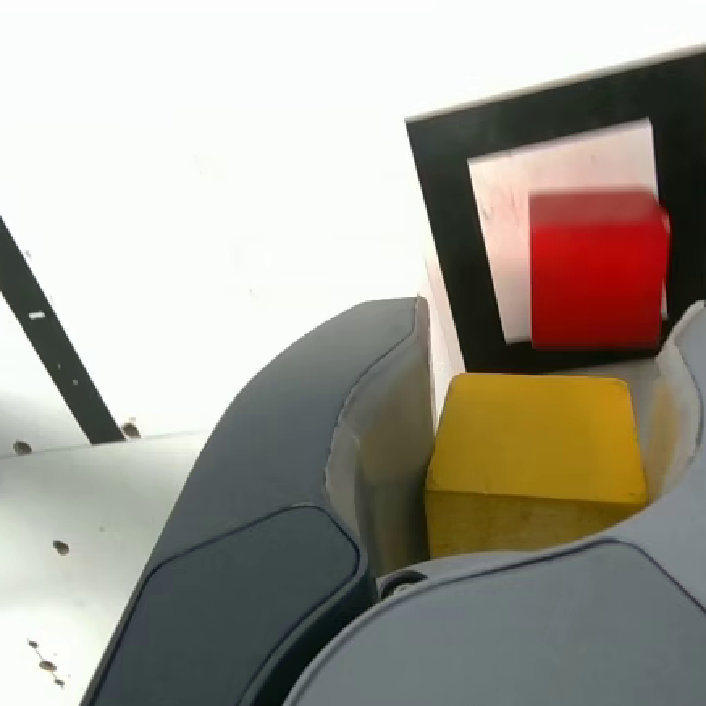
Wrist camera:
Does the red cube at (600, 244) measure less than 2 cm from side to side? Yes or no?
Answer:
No
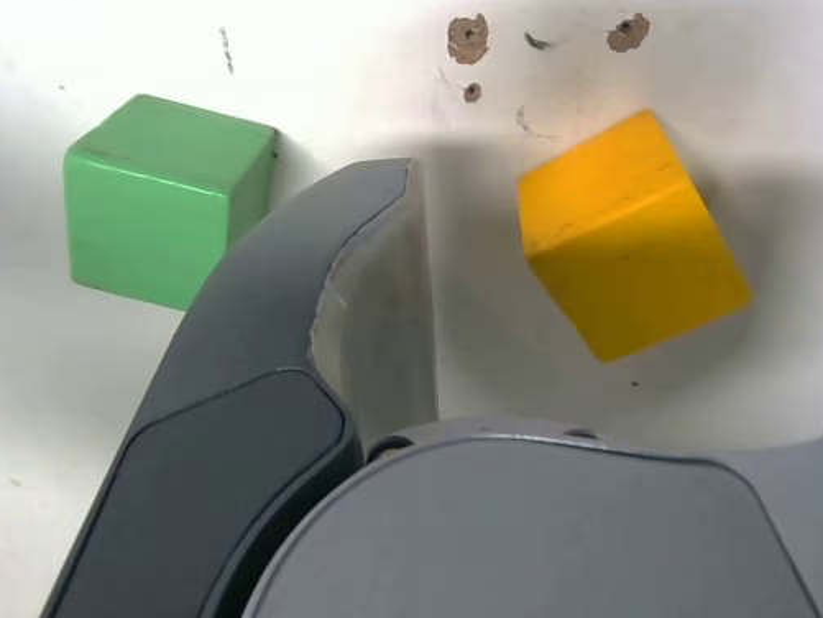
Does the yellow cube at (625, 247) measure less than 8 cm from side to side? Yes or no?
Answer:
Yes
